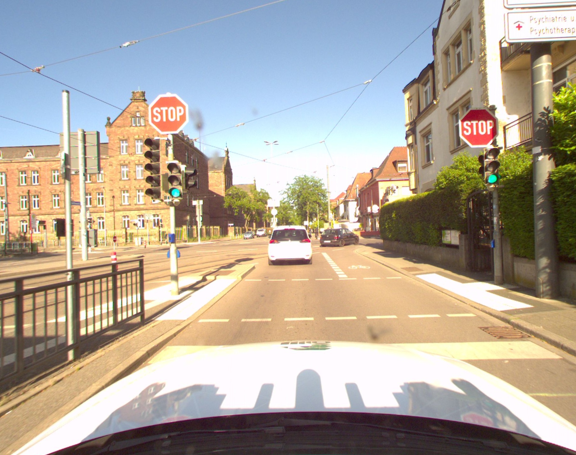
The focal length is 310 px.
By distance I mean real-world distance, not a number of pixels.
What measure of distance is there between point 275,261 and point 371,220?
36608mm

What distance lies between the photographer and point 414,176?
824 inches

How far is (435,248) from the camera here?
1069 cm

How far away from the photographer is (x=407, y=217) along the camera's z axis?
1328 cm

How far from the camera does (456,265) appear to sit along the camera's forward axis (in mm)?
9321

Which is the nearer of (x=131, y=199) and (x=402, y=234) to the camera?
(x=402, y=234)

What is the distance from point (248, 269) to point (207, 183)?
195 ft

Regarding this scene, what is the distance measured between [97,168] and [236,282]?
13708 mm

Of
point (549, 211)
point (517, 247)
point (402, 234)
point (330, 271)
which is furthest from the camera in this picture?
point (402, 234)

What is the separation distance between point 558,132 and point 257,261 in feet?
38.1

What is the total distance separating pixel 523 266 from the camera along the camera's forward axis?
21.0ft

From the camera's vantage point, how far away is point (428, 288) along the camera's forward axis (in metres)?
7.20

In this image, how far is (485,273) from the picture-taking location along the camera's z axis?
8.19 meters

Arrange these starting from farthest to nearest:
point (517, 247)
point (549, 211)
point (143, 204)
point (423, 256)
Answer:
point (143, 204) > point (423, 256) > point (517, 247) > point (549, 211)

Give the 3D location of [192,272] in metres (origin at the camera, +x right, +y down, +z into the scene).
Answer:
(-3.43, 1.61, 11.33)

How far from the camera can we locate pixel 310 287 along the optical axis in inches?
308

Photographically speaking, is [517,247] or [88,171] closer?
[517,247]

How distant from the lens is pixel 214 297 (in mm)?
6863

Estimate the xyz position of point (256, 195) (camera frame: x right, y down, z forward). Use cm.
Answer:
(-786, -805, 7972)

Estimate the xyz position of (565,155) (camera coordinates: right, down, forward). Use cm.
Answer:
(522, -134, 556)

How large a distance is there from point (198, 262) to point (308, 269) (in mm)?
6635

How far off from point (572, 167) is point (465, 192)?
4166 millimetres
